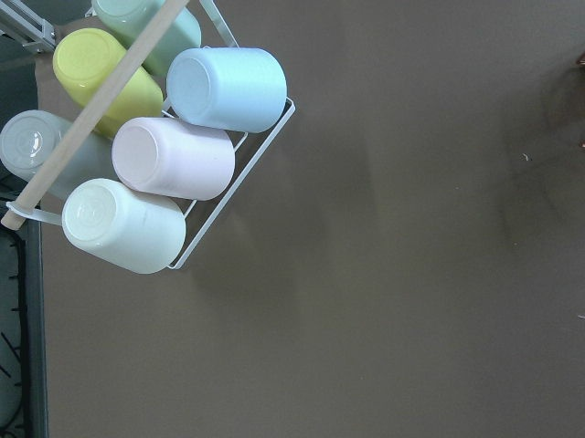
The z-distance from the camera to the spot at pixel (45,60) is 21 in.
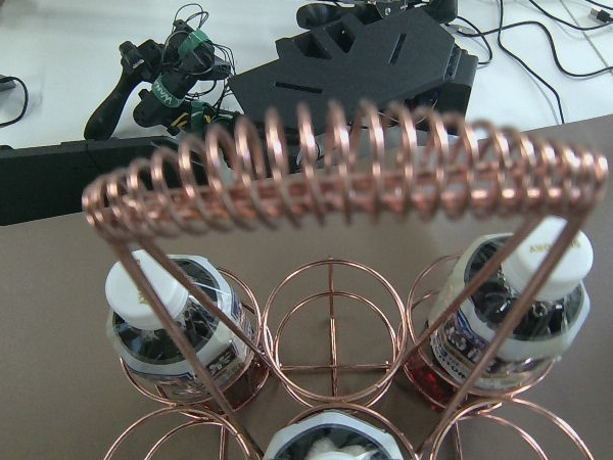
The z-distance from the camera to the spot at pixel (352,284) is 17 in.
